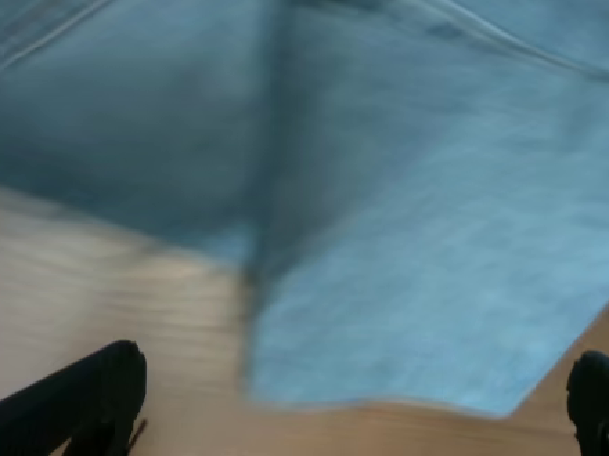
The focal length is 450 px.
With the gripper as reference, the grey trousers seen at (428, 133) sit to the right.
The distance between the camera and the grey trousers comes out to 20.6cm.
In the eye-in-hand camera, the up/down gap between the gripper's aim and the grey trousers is 1.2cm up.
